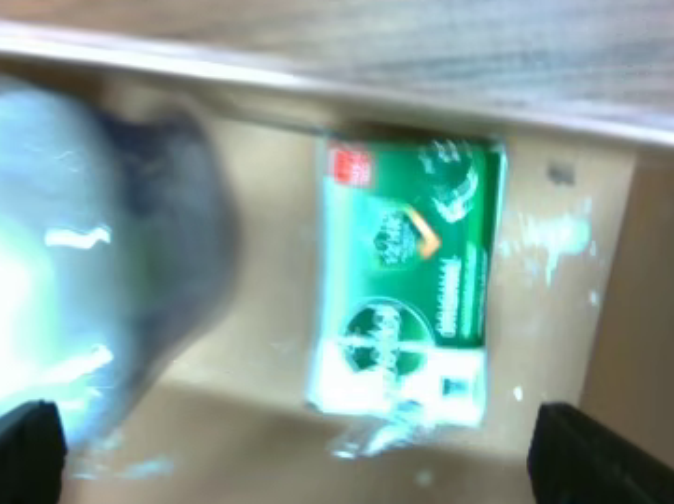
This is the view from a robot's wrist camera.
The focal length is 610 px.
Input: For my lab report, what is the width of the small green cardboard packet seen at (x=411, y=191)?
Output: About 5.1 centimeters, judging by the image.
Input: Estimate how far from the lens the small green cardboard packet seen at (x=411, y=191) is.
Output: Estimated at 18.5 centimeters.
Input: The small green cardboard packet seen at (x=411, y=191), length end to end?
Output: That's around 8.6 centimeters.
